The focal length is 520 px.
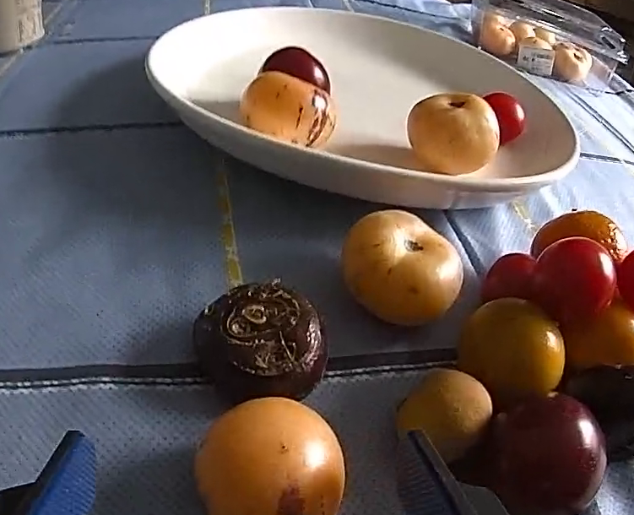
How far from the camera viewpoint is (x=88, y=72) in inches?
12.73

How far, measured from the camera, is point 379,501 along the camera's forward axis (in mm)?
138

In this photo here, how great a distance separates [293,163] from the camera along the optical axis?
0.206 m

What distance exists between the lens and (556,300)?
0.159 meters

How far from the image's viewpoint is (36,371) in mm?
148

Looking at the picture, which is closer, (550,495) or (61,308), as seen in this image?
(550,495)

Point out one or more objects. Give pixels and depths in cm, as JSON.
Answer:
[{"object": "yellow-orange round fruit", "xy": [271, 473], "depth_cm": 11.1}]

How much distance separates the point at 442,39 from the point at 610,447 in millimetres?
332

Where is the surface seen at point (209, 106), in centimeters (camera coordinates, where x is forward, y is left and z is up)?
(27.7, 5.8, 8.5)

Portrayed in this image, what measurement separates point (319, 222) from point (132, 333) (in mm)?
98

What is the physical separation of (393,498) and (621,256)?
0.137 metres

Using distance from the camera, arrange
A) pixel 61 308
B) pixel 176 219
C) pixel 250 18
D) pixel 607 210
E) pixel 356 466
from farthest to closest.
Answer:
pixel 250 18 → pixel 607 210 → pixel 176 219 → pixel 61 308 → pixel 356 466

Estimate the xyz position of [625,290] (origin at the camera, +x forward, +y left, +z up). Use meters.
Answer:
(0.173, -0.118, -0.010)

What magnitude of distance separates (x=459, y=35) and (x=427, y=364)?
1.520ft

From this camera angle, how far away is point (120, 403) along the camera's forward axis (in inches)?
5.77

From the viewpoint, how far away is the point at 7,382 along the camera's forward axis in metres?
0.142

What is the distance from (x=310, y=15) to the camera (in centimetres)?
38.0

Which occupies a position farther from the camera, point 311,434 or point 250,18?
point 250,18
